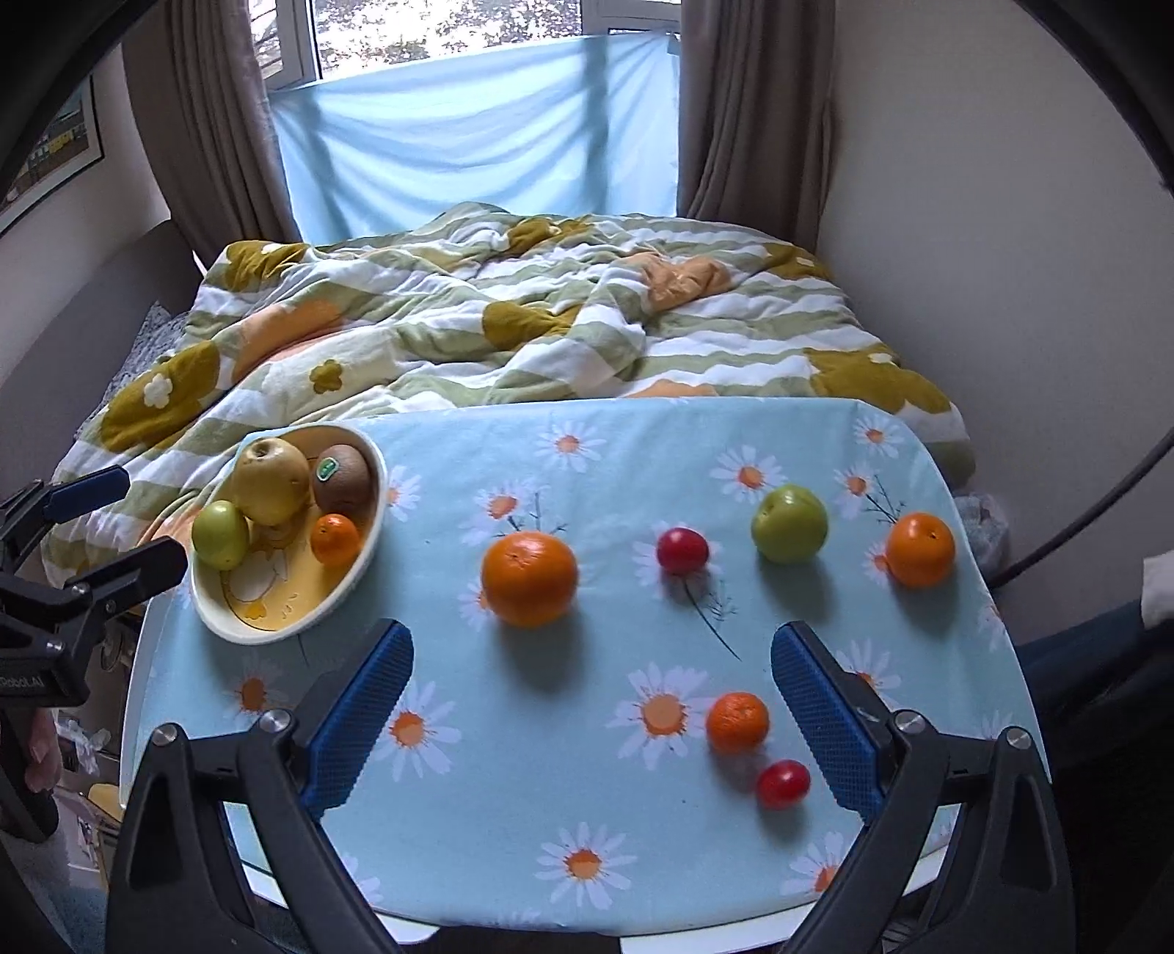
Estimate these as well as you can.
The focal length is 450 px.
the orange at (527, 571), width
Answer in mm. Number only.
55
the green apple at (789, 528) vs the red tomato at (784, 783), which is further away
green apple
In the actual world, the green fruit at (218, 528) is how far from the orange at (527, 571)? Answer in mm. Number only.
253
